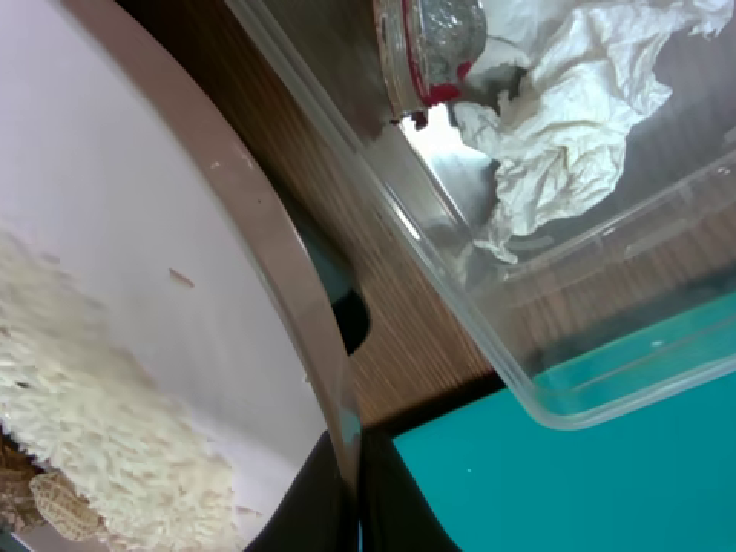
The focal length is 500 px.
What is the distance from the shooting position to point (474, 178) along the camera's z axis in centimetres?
24.9

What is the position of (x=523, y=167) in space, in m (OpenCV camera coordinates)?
(0.073, -0.051, 0.235)

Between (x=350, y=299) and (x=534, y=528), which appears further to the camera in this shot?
(x=534, y=528)

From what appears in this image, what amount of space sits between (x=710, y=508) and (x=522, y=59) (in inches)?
14.65

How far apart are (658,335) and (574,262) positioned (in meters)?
0.07

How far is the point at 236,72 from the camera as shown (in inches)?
9.01

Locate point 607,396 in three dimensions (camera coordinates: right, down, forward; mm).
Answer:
(94, 47, 196)

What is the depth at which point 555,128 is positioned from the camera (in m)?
0.22

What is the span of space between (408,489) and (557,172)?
19.7 centimetres

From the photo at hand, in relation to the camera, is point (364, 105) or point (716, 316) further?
point (716, 316)

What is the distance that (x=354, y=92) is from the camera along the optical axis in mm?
232

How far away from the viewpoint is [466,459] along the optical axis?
0.35 m

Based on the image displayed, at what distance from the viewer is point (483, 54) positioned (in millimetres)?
203

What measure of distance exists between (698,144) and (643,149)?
0.089ft

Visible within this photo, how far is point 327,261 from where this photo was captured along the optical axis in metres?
0.27

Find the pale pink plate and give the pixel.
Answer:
[140, 230]

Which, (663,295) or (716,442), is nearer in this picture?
(663,295)

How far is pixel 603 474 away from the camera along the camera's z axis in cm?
35.9
